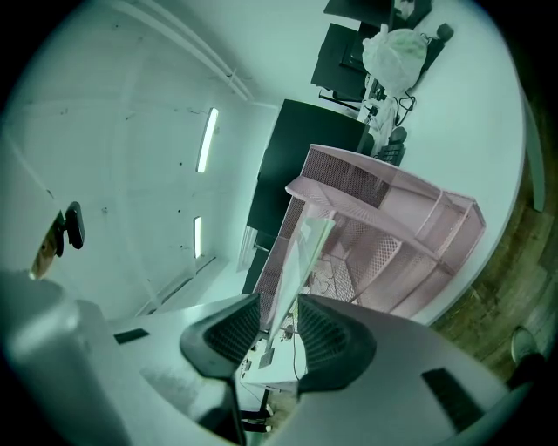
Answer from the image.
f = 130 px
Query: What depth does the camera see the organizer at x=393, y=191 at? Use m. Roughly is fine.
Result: 0.3
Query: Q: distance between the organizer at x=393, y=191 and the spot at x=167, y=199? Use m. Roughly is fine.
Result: 2.9
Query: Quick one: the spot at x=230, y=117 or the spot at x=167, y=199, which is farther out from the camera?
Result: spot at x=230, y=117
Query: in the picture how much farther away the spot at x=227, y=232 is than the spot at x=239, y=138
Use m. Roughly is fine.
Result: 1.0
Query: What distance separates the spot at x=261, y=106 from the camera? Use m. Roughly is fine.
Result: 2.3
